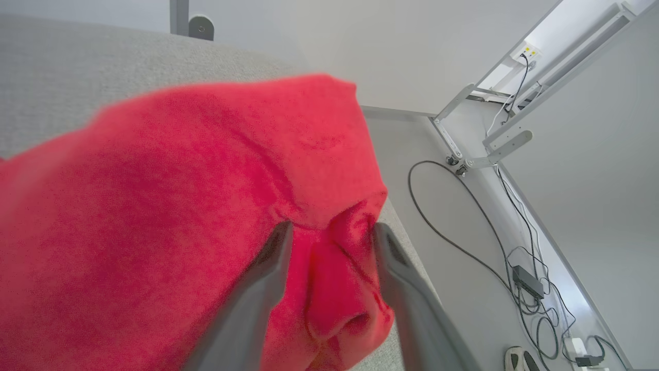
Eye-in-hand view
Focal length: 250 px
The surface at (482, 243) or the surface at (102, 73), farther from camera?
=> surface at (482, 243)
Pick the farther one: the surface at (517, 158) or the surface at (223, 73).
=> surface at (517, 158)
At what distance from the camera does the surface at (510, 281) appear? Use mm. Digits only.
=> 578
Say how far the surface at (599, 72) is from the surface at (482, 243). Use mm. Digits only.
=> 491
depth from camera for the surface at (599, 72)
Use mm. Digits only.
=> 563
